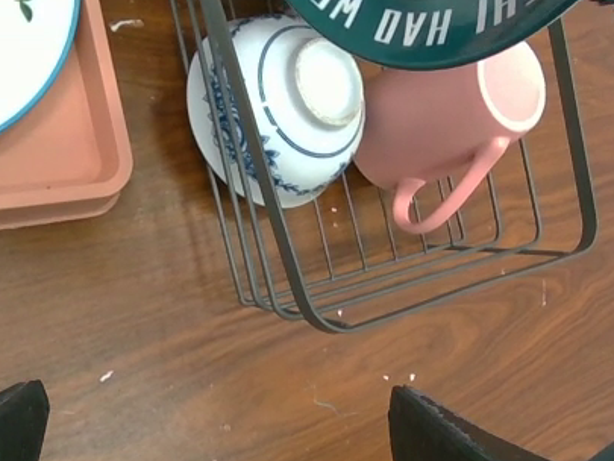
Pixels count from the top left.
Moving straight along its axis, the tool tip reaches the level of the pink mug after 226 mm.
Moving straight along its axis, the tool tip reaches the level of the pink tray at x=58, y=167 after 176 mm.
The lateral correction needed for the pink tray is to the left.
Laterally, the pink mug lies away from the gripper tips by 123 mm right.
